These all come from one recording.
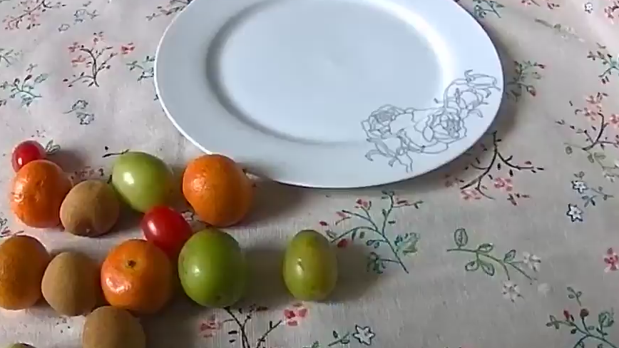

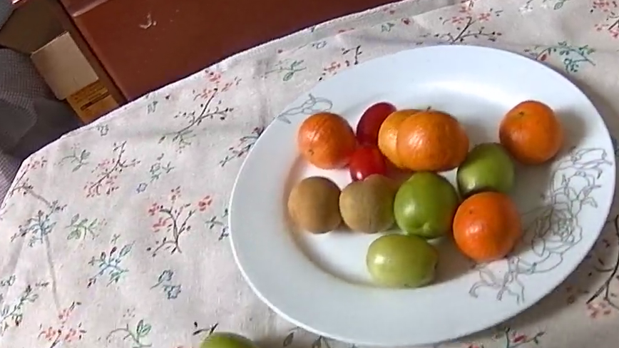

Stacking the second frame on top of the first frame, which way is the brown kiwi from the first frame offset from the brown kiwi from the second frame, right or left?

left

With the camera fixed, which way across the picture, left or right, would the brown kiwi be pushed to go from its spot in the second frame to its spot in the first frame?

left

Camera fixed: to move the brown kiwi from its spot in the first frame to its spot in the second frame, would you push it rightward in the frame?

yes

